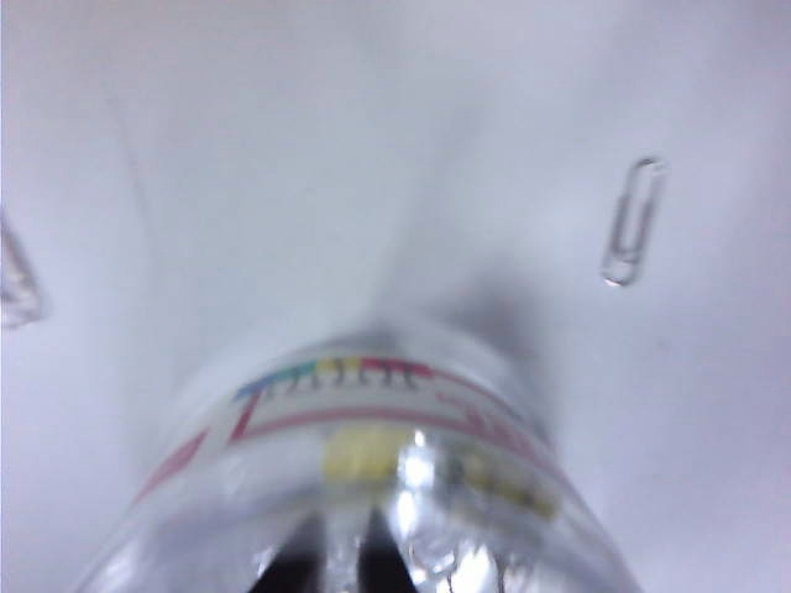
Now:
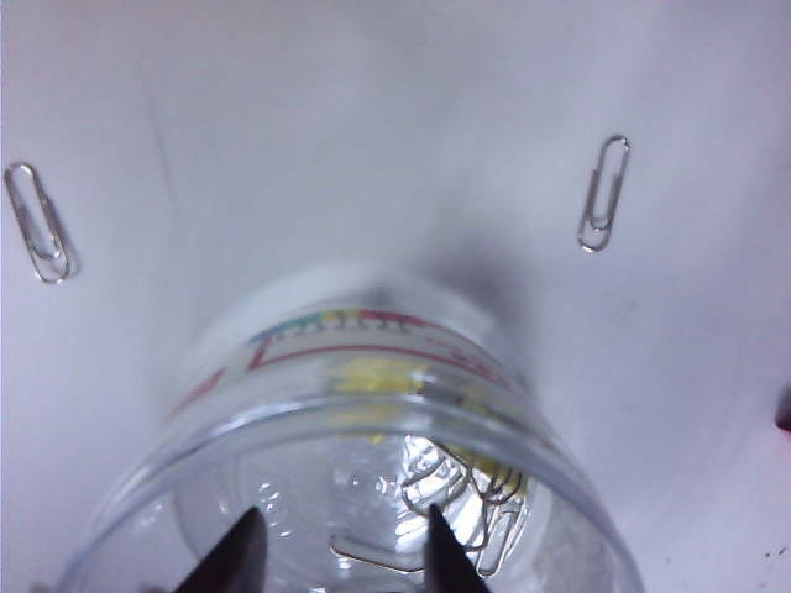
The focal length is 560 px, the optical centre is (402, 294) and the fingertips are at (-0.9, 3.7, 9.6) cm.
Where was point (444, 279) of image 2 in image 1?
[454, 319]
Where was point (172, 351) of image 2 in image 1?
[151, 403]
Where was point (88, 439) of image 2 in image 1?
[60, 501]
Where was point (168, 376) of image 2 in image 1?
[148, 430]
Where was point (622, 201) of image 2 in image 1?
[652, 231]
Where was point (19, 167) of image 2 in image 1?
out of view
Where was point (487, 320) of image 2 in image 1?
[502, 362]
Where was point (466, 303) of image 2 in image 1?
[478, 343]
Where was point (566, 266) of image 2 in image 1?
[589, 302]
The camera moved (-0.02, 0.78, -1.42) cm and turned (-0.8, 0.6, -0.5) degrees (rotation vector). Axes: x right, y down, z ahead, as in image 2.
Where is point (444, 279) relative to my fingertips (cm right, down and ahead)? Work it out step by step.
Same point in image 1: (454, 319)
Lens distortion: small
Corrected for the turn = (454, 319) rotated by (0.8, -0.6, 0.5) degrees = (448, 312)
Disparity in y = 312 − 279 = 33 px
Pixels from centre = 312 − 294 = 18 px
Depth = (focal length × move down − pixels from centre × move ahead) ÷ disparity = (560 × 0.78 − 18 × (-1.42)) ÷ 33 = (436.8 − (-25.56)) ÷ 33 = 462.36 ÷ 33 = 14.0 cm
Right of the camera = (x − centre x) × depth ÷ focal length = (444 − 402) × 14.0 ÷ 560 = 1.1 cm
Down from the camera = (y − centre y) × depth ÷ focal length = (279 − 294) × 14.0 ÷ 560 = -0.4 cm
Offset = (right, down, depth) − fingertips = (1.1, -0.4, 14.0) − (-0.9, 3.7, 9.6) = (2.0, -4.1, 4.4) cm
Would the fingertips close on that exact spot? no
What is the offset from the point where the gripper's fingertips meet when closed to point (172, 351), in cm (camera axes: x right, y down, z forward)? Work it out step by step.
Same point in image 1: (151, 403)
Lens distortion: small
Corrected for the turn = (151, 403) rotated by (0.8, -0.6, 0.5) degrees = (144, 393)
Disparity in y = 393 − 351 = 42 px
Pixels from centre = 393 − 294 = 99 px
Depth = (focal length × move down − pixels from centre × move ahead) ÷ disparity = (560 × 0.78 − 99 × (-1.42)) ÷ 42 = (436.8 − (-140.58)) ÷ 42 = 577.38 ÷ 42 = 13.7 cm
Right of the camera = (x − centre x) × depth ÷ focal length = (172 − 402) × 13.7 ÷ 560 = -5.6 cm
Down from the camera = (y − centre y) × depth ÷ focal length = (351 − 294) × 13.7 ÷ 560 = 1.4 cm
Offset = (right, down, depth) − fingertips = (-5.6, 1.4, 13.7) − (-0.9, 3.7, 9.6) = (-4.7, -2.3, 4.1) cm
Would the fingertips close on that exact spot? no
